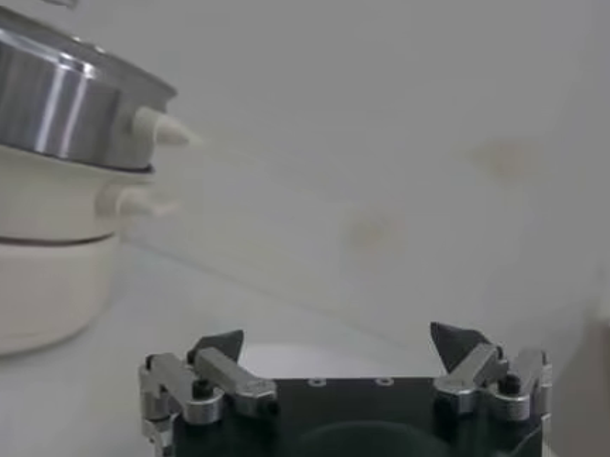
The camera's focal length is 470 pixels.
Point (151, 327) sits 18.0 inches from the camera.
When point (160, 213) and point (218, 222) are compared by camera distance, the farther is point (218, 222).
By my estimate, point (391, 164) is 26.6 inches from the camera.
